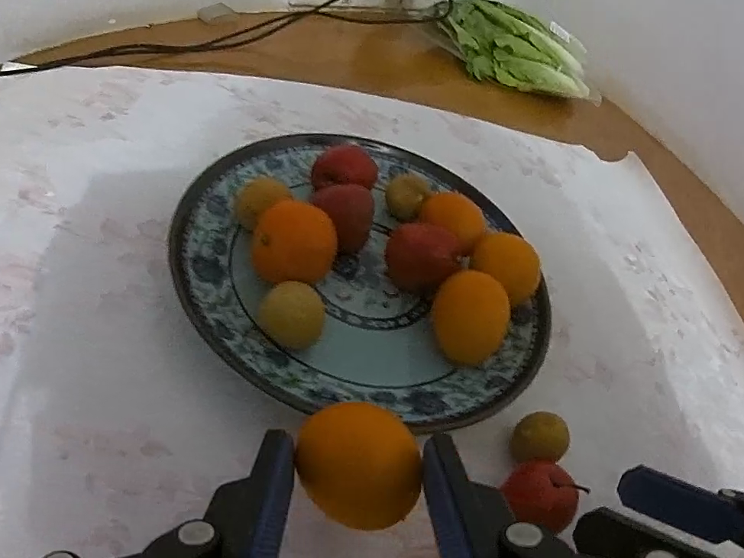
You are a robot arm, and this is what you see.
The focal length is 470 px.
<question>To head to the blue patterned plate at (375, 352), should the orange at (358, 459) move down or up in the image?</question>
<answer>up</answer>
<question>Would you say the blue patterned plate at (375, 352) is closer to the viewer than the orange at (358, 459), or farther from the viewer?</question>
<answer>farther</answer>
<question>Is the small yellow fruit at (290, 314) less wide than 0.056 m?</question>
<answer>Yes</answer>
